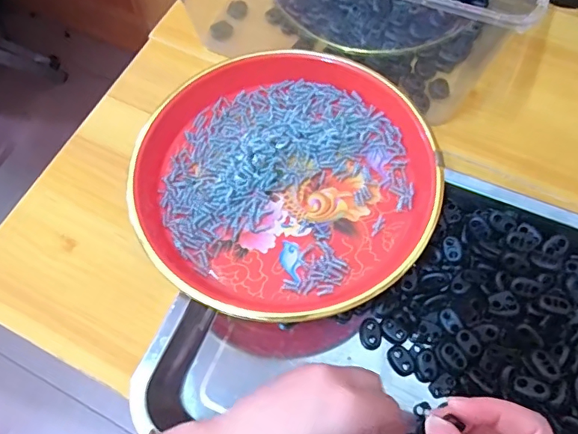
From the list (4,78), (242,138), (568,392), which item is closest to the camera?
(568,392)

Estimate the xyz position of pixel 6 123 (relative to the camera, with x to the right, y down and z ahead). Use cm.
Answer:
(-60.9, -20.0, 100.6)

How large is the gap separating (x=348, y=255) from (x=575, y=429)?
0.181 metres

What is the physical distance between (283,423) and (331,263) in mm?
117

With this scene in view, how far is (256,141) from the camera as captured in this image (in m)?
0.379

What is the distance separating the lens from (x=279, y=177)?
1.208ft

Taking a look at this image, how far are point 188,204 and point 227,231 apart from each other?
0.124 feet

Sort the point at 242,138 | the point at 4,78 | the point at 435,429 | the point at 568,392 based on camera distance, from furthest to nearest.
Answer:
1. the point at 4,78
2. the point at 242,138
3. the point at 568,392
4. the point at 435,429

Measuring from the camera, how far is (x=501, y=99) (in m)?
0.465

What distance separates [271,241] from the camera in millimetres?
347

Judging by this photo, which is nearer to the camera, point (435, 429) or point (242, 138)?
point (435, 429)

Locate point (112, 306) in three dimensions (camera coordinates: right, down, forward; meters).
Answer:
(-0.143, 0.073, 0.381)

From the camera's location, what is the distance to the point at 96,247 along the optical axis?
397mm

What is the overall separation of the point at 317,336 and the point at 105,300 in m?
0.174

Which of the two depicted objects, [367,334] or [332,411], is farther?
[367,334]

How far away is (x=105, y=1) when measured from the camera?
1.621 meters

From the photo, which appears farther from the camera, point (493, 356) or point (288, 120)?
point (288, 120)

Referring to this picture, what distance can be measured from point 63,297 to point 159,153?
139 millimetres

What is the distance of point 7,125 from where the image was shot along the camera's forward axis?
101.1 cm

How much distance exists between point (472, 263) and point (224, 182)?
0.648 ft

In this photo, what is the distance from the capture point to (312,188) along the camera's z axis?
14.43 inches

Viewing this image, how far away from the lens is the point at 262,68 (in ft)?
1.349

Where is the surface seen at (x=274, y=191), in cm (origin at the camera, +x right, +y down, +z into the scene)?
(-1.1, -2.0, 36.4)
